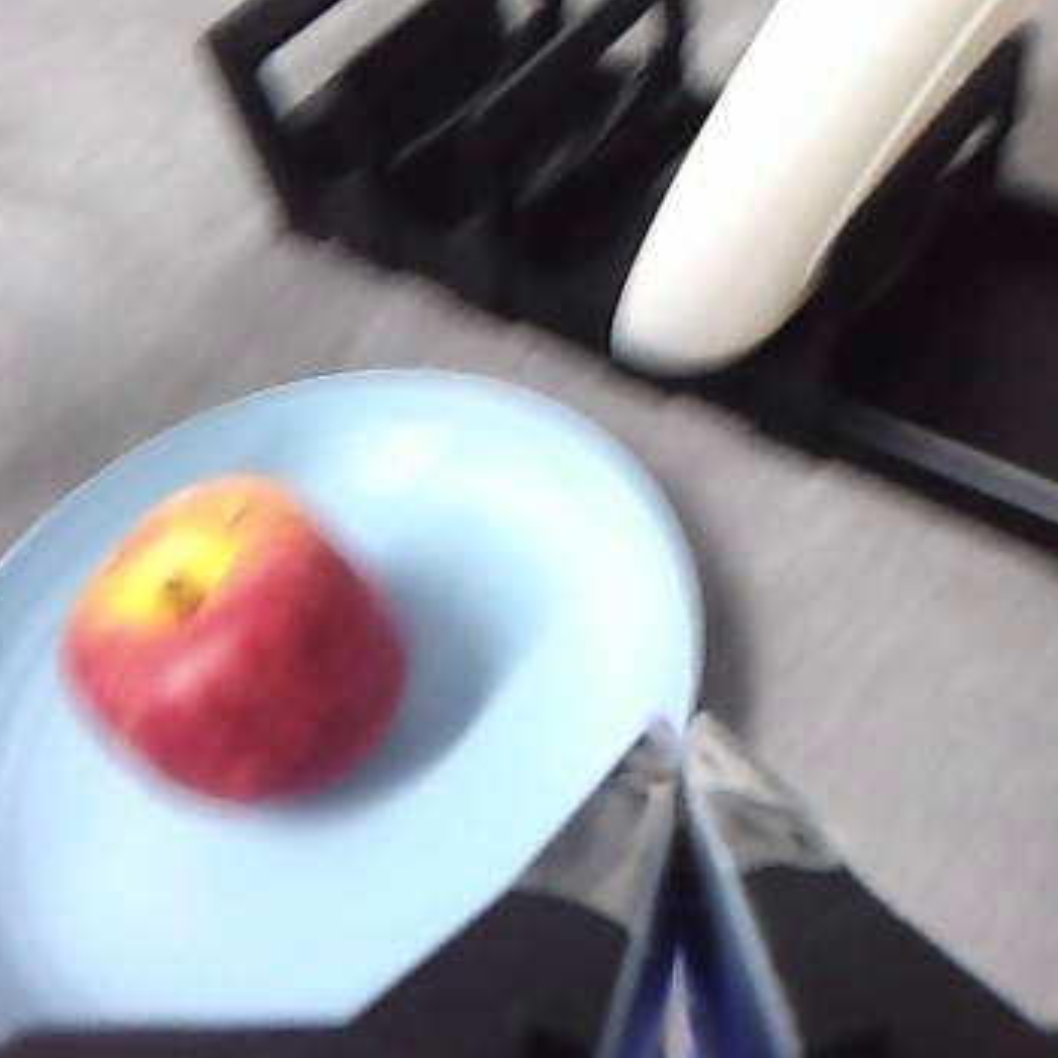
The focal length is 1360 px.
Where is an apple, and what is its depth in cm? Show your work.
Location: (237, 653)
Endpoints: (125, 538), (353, 765)
Size in pixels = √((353 - 125)² + (765 - 538)²) = 322 px
Actual size ≈ 7.4 cm
Distance = focal length × actual size / size in pixels = 1360 × 7.4 / 322 = 31.3 cm
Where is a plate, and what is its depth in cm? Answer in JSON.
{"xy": [62, 889], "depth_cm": 33.3}
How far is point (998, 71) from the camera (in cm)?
37.3
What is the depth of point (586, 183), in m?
0.458
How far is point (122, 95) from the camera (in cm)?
55.0
